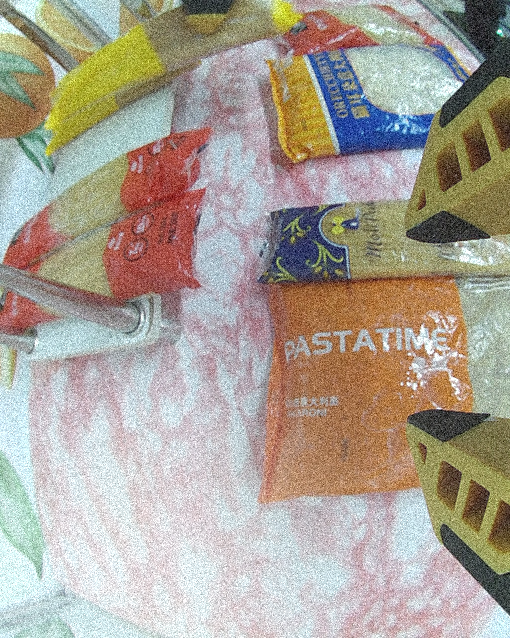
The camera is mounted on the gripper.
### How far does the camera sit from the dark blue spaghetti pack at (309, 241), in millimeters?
252 millimeters

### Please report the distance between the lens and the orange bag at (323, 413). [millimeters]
216 millimeters

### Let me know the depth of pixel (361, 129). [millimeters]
268 millimeters

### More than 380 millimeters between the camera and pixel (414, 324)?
no

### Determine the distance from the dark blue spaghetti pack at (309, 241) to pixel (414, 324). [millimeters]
101 millimeters

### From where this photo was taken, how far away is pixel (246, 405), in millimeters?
287 millimeters

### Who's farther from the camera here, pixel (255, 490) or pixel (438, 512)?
pixel (255, 490)

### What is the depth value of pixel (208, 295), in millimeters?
319 millimeters

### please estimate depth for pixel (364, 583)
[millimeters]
218 millimeters

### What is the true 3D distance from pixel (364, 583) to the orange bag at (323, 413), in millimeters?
178 millimeters

